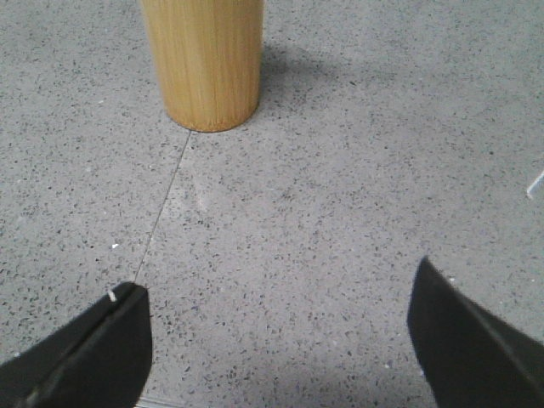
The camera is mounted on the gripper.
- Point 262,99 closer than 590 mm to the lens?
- yes
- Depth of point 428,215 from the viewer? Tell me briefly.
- In this image, the depth of point 428,215 is roughly 299 mm.
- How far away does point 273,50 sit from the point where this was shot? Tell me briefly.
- The camera sees point 273,50 at a depth of 391 mm.
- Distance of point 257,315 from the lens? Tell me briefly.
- The estimated depth of point 257,315 from the camera is 255 mm.
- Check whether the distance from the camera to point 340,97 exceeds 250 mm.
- yes
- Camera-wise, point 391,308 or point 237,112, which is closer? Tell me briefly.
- Checking point 391,308 against point 237,112, the one with less depth is point 391,308.
